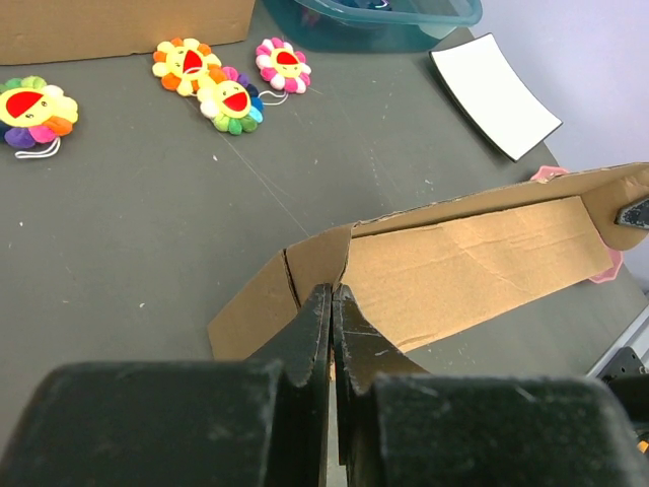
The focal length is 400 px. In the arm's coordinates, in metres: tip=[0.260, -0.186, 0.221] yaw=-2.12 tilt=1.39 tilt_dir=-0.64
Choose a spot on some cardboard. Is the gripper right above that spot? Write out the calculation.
Cardboard: at (57, 29)
Spot straight below the gripper: (222, 379)
Error right in the image ≈ -0.186 m
Error up in the image ≈ 0.265 m
Image right, in the arm's axes = (cos(yaw), sin(yaw)) = (cos(-2.12), sin(-2.12)) = (-0.522, -0.853)
Image up, in the arm's axes = (-sin(yaw), cos(yaw)) = (0.853, -0.522)
Move = error right · image right + error up · image up = -0.186 · (-0.522, -0.853) + 0.265 · (0.853, -0.522) = (0.323, 0.020) m
Goal = tip + move = (0.260, -0.186) + (0.323, 0.020) = (0.583, -0.166) m
Distance to move = √(0.323² + 0.020²) = 0.324 m
Lined up (within 0.02 m)? 0.324 ≥ 0.02, so no
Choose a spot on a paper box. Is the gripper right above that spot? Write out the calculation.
Paper box: at (429, 271)
Spot straight below the gripper: (222, 379)
Error right in the image ≈ 0.068 m
Error up in the image ≈ 0.034 m
Image right, in the arm's axes = (cos(yaw), sin(yaw)) = (cos(-2.12), sin(-2.12)) = (-0.522, -0.853)
Image up, in the arm's axes = (-sin(yaw), cos(yaw)) = (0.853, -0.522)
Move = error right · image right + error up · image up = 0.068 · (-0.522, -0.853) + 0.034 · (0.853, -0.522) = (-0.006, -0.076) m
Goal = tip + move = (0.260, -0.186) + (-0.006, -0.076) = (0.254, -0.262) m
Distance to move = √((-0.006)² + (-0.076)²) = 0.076 m
Lined up (within 0.02 m)? 0.076 ≥ 0.02, so no
